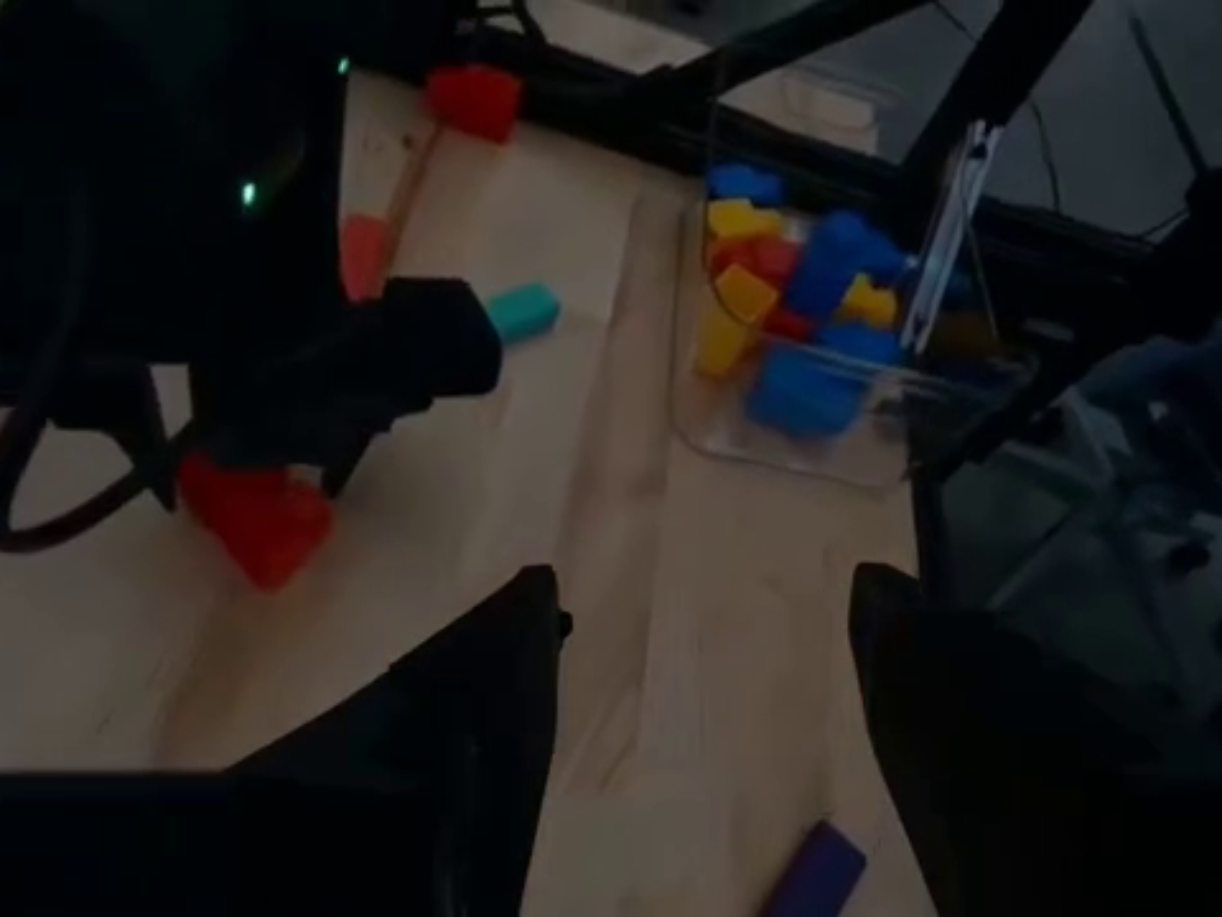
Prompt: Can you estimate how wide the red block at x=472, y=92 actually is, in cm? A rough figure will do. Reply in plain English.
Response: A grasp on the red block at x=472, y=92 requires a jaw opening of about 4 centimeters.

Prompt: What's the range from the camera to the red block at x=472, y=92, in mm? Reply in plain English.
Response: The red block at x=472, y=92 lies at roughly 533 millimeters from the camera.

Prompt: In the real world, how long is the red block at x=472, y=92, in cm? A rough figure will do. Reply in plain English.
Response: The estimate for the length of the red block at x=472, y=92 is 6 centimeters.

